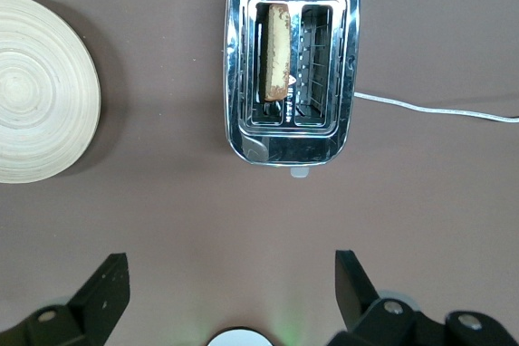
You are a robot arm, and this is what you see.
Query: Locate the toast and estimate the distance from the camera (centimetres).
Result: <276, 63>, 36.2 cm
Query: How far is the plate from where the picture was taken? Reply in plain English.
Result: The plate lies at roughly 57.1 cm from the camera.
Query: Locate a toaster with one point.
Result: <292, 98>
